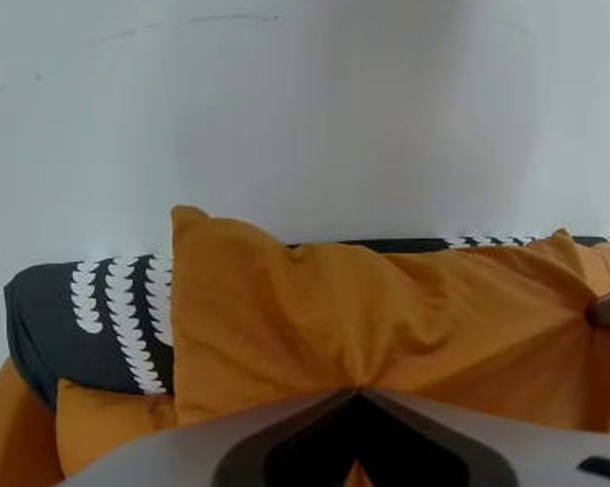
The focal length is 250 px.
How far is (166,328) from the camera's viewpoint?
0.909ft

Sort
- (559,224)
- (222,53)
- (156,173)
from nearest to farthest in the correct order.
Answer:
(222,53) < (156,173) < (559,224)

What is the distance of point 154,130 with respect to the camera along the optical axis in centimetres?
25.5

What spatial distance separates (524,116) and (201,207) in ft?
1.531

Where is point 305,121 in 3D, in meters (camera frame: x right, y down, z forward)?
(-0.002, -0.135, 0.268)

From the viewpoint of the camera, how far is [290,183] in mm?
294

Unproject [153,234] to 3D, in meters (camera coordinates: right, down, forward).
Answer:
(-0.190, -0.014, 0.300)

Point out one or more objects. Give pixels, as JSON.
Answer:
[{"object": "cushion", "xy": [385, 320]}]

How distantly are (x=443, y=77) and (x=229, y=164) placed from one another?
0.903 feet

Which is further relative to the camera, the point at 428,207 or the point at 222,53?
the point at 428,207

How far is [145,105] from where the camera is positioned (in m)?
0.243

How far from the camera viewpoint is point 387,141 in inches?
11.10

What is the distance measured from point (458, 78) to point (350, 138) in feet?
0.535

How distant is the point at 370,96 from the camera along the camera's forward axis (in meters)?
0.260

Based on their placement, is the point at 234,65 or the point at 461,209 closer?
the point at 234,65

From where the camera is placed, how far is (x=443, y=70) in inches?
9.74

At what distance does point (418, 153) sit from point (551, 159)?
27.2cm

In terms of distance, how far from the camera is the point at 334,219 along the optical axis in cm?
31.5
